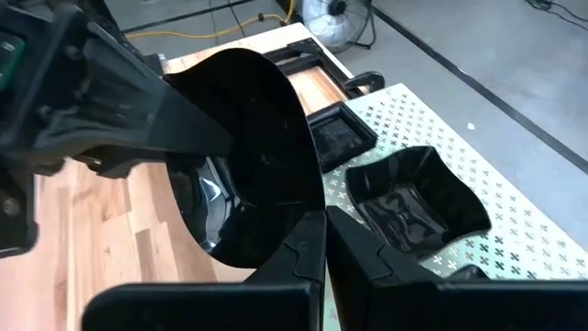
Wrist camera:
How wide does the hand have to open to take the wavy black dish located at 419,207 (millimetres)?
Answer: 81 mm
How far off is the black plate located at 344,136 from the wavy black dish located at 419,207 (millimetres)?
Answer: 97 mm
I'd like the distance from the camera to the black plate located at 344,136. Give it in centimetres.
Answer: 29.7 cm
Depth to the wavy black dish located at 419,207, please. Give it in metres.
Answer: 0.252 m
